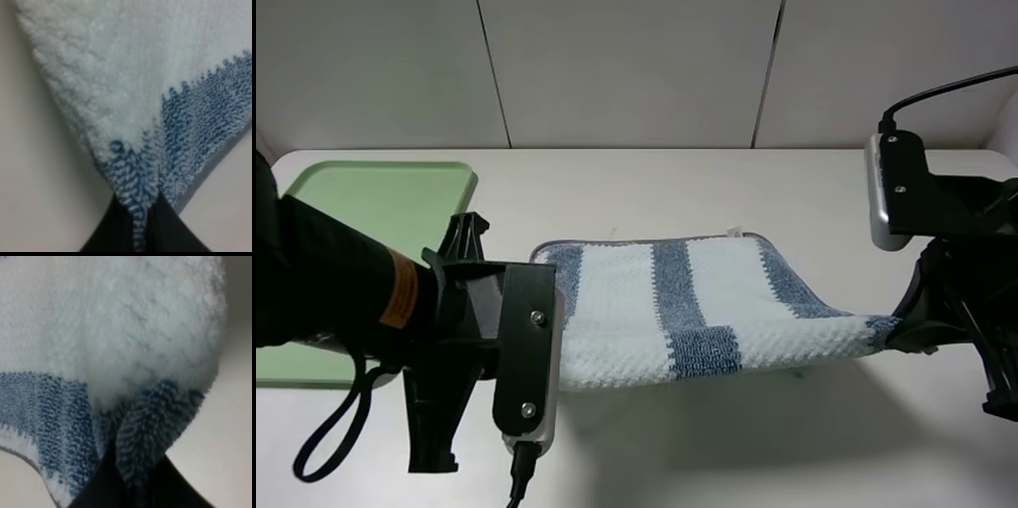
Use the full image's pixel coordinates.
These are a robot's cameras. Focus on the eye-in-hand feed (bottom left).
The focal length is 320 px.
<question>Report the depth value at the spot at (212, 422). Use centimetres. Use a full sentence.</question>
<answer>The distance from the camera to the spot at (212, 422) is 22.7 cm.</answer>
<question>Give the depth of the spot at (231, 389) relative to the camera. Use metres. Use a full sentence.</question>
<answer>The spot at (231, 389) is at a depth of 0.220 m.</answer>
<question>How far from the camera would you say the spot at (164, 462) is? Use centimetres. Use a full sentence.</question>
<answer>The spot at (164, 462) appears at a camera distance of 9.9 cm.</answer>
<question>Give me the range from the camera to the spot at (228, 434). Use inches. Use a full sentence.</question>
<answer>The z-distance from the camera to the spot at (228, 434) is 8.9 in.</answer>
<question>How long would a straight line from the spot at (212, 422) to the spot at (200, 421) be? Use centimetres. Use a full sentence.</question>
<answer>The 3D distance between the spot at (212, 422) and the spot at (200, 421) comes to 0.8 cm.</answer>
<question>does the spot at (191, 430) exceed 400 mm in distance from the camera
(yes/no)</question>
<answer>No</answer>
